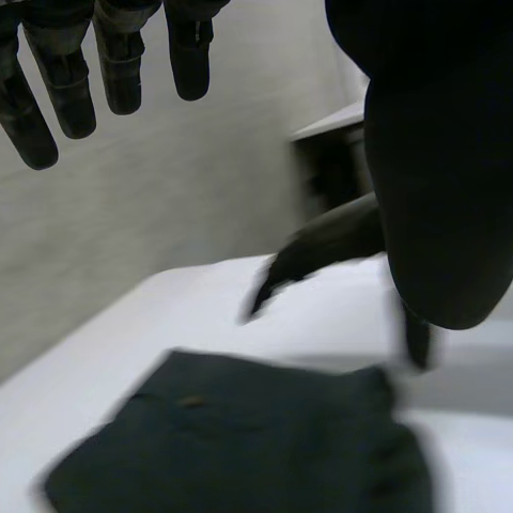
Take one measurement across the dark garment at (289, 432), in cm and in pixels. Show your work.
Physical size ~ 28.4 cm
Endpoints: (98, 432), (410, 432)
Size in pixels = 410 - 98 = 312 px
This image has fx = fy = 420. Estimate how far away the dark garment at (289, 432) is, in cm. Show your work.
Distance from the camera = focal length * physical size / size in pixels = 420 * 28.4 / 312 = 38.2 cm
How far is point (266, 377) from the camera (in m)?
0.424
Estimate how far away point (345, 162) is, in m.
1.797
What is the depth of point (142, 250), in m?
0.960
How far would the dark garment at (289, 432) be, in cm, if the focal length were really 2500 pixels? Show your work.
Distance from the camera = focal length * physical size / size in pixels = 2500 * 28.4 / 312 = 227.6 cm
